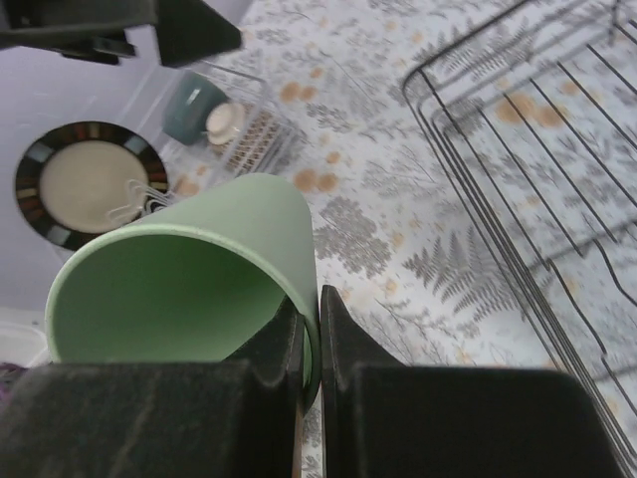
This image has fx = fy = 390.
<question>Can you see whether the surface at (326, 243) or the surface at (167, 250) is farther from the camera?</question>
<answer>The surface at (326, 243)</answer>
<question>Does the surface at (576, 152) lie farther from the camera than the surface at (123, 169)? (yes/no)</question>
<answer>No</answer>
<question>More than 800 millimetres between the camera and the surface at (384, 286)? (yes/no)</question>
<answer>No</answer>
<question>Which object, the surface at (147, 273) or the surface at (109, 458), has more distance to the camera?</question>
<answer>The surface at (147, 273)</answer>
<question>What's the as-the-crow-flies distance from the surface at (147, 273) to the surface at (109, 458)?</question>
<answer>136 millimetres</answer>
